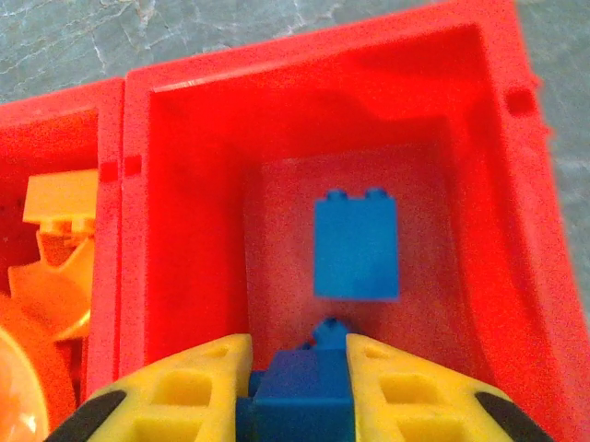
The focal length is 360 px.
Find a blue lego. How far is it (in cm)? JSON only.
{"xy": [355, 260], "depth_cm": 13.6}
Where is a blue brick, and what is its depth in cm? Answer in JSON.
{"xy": [304, 402], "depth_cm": 6.5}
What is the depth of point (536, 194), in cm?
8.7
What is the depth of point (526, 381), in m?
0.093
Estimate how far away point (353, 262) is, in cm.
13.6
